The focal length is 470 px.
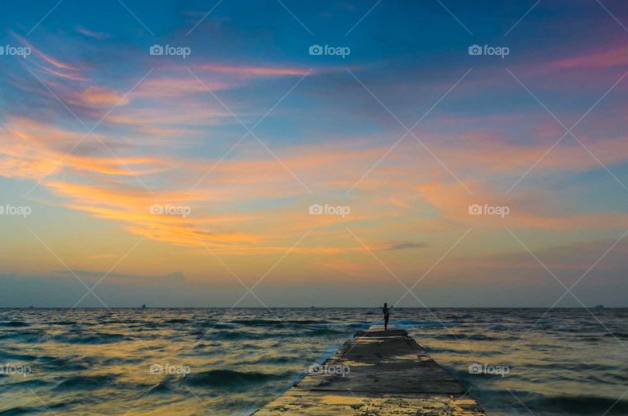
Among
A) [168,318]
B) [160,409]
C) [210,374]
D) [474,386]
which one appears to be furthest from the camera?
[168,318]

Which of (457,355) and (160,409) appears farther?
(457,355)

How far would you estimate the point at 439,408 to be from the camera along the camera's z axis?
5365 mm

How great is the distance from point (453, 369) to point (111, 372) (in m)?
12.2

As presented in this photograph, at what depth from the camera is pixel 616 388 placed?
1320 centimetres

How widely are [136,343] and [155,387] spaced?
618 inches

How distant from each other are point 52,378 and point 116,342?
45.9 feet

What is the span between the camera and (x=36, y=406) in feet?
38.5

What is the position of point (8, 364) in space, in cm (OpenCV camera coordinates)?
(-1291, 666, 1969)

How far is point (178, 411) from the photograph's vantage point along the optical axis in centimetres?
1105

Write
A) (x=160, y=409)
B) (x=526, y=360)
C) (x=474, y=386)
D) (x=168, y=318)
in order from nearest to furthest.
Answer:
(x=160, y=409), (x=474, y=386), (x=526, y=360), (x=168, y=318)

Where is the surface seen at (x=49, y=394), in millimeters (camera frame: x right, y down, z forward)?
(-7450, 5285, 13074)

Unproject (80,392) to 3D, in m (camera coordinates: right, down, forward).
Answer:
(-6.77, 5.39, 13.51)

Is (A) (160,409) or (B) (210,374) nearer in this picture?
(A) (160,409)

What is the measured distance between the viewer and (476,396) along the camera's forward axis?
39.9ft

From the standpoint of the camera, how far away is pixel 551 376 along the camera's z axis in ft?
48.7

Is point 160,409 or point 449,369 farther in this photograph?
point 449,369

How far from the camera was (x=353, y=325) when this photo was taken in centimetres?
4973

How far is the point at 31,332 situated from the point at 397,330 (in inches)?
1190

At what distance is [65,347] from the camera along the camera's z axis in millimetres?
26456

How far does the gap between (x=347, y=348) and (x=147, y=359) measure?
10.4 metres

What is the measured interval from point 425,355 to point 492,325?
135ft

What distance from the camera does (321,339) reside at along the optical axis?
3106 cm
